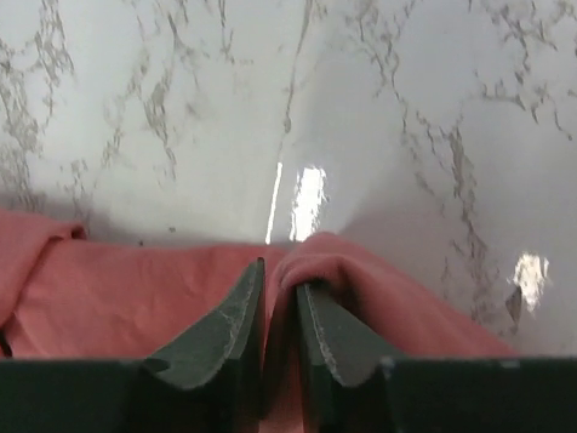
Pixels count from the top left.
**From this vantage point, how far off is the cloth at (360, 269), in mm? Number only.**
134

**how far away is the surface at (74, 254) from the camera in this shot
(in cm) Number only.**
23.9

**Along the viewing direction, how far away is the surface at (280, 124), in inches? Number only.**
8.6

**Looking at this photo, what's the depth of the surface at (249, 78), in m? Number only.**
0.221

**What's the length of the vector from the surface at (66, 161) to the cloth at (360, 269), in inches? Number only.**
8.1

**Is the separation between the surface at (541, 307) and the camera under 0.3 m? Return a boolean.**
True

